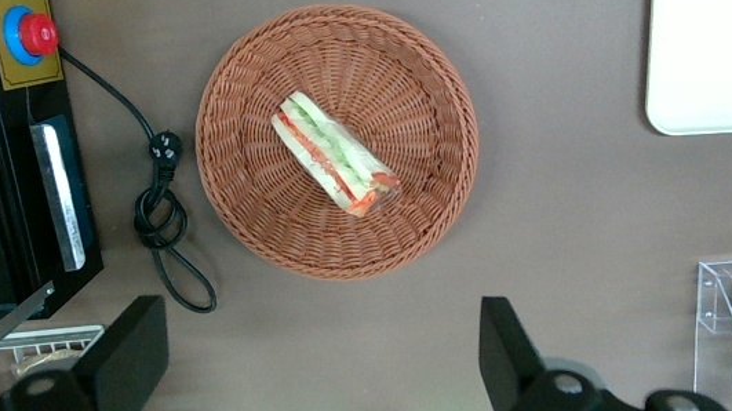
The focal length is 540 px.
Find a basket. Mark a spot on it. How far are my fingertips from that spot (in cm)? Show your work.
Where the fingertips would meet: at (328, 304), depth ≈ 16.3 cm
Basket: at (374, 73), depth ≈ 57.6 cm
Ahead = object depth - fingertip depth = 57.6 - 16.3 = 41.3 cm
Right of the fingertips ≈ 1.9 cm
Down from the fingertips ≈ -11.6 cm
Straight-line distance = √(ahead² + right² + down²) = √(41.3² + 1.9² + (-11.6)²) = 42.9 cm
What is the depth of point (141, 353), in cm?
13.2
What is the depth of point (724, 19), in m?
0.57
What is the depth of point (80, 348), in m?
0.66
